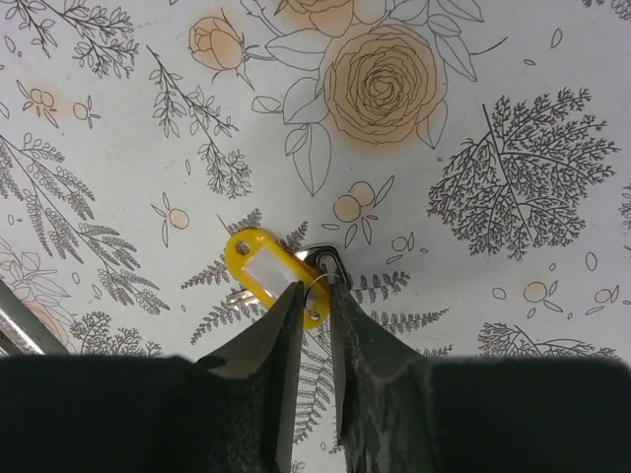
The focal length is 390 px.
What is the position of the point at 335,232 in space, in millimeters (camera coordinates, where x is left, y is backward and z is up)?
(-6, -149, 3)

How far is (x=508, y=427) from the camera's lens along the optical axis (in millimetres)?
31

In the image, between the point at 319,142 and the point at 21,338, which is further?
the point at 21,338

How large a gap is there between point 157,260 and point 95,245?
1.06 inches

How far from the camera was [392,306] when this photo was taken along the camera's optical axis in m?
0.158

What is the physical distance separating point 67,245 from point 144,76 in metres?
0.079

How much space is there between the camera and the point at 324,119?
134mm

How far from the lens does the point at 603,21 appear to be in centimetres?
11.7

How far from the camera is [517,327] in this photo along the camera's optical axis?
6.17 inches

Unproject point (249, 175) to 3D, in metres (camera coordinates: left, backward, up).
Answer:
(0.026, -0.144, 0.024)

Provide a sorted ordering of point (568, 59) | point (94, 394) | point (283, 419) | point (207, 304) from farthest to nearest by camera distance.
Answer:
1. point (207, 304)
2. point (568, 59)
3. point (283, 419)
4. point (94, 394)

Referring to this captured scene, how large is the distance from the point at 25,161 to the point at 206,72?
0.271ft

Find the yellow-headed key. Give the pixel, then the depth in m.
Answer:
(258, 269), 0.156 m

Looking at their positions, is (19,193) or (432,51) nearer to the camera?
(432,51)

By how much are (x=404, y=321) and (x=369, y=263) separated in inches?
1.20

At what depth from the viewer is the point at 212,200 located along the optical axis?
148mm

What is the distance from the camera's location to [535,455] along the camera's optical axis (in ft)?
0.096

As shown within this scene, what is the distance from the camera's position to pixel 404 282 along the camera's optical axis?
15.4cm
